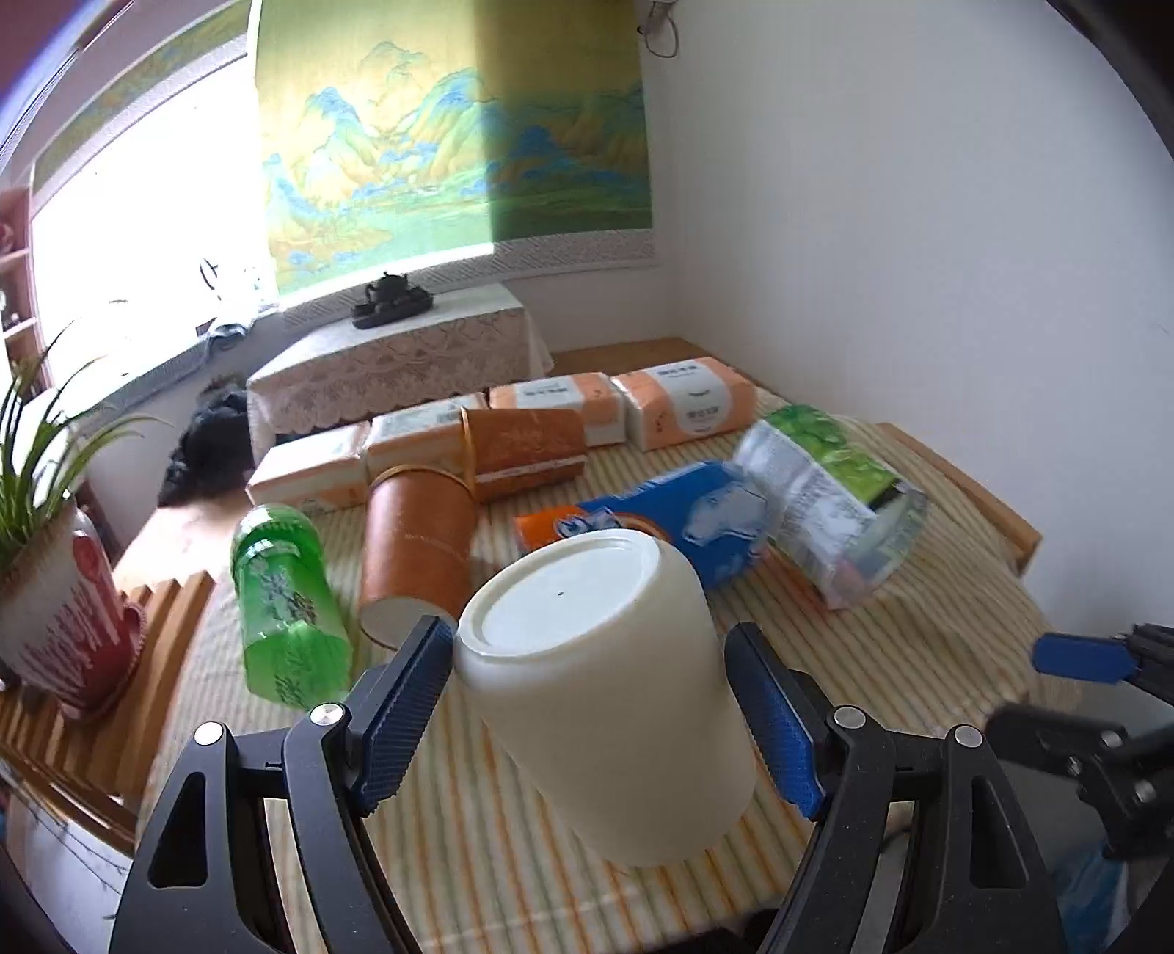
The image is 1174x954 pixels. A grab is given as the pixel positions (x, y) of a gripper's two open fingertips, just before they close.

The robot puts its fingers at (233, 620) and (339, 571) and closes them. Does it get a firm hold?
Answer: Yes

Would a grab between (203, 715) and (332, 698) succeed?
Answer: No

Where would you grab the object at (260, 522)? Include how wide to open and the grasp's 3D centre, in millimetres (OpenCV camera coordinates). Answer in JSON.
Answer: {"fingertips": [[231, 621], [340, 569]], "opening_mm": 80, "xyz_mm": [-178, 56, 214]}

